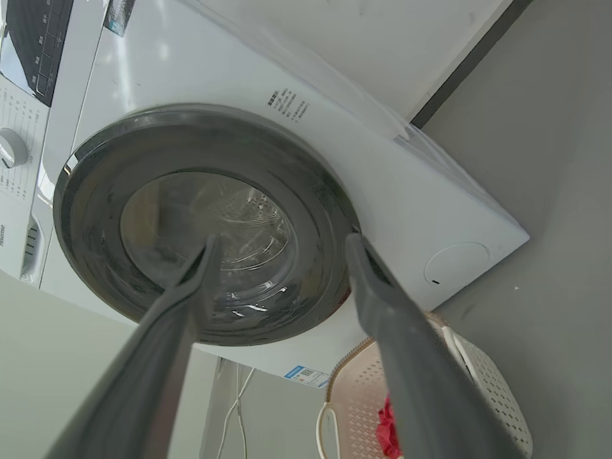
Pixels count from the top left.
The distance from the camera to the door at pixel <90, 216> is 45 centimeters.
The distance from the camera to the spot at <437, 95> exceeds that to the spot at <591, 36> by 33 centimeters.
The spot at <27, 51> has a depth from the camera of 35 centimeters.
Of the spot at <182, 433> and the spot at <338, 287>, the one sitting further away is the spot at <182, 433>.
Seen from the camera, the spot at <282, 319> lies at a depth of 61 centimeters.
